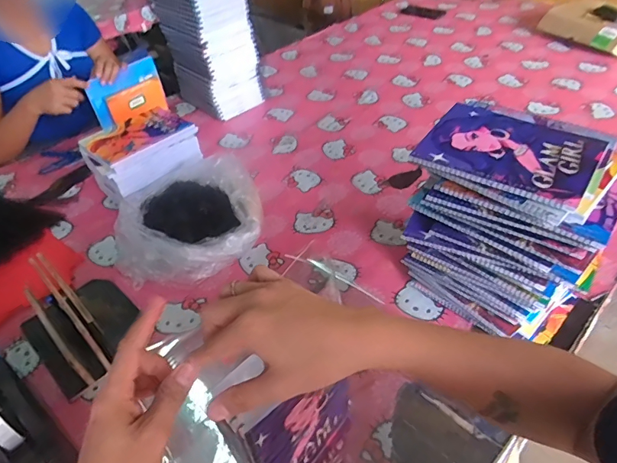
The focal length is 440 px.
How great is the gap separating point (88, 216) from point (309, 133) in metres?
0.573

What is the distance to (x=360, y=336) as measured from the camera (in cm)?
31.1

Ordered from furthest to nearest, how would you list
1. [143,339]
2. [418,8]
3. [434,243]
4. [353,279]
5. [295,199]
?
1. [418,8]
2. [295,199]
3. [353,279]
4. [434,243]
5. [143,339]

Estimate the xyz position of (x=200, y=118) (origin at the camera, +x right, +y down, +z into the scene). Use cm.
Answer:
(-31.2, -32.8, 126.6)

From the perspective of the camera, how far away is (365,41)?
5.186 feet

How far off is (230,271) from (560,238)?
540mm

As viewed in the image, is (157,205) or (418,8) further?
(418,8)

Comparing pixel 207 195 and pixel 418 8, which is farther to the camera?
pixel 418 8

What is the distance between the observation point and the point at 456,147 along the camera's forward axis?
0.564m

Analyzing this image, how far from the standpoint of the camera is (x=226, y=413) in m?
0.319

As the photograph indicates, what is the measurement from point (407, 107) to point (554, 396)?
1022 mm

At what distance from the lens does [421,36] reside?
160.0cm

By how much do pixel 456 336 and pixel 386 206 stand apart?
1.868ft

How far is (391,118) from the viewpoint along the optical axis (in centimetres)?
118.0

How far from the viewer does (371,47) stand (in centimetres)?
154.1

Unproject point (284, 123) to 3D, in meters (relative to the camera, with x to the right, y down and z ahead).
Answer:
(-0.066, -0.298, 1.209)

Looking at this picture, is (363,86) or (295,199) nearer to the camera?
(295,199)

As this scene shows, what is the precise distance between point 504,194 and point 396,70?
3.516ft

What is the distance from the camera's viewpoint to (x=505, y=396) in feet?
1.102

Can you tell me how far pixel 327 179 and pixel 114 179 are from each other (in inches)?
17.70

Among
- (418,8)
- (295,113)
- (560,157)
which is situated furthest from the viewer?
(418,8)

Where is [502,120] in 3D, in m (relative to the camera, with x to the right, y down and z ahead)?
(0.264, -0.151, 0.594)

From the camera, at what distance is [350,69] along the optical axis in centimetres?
141.9
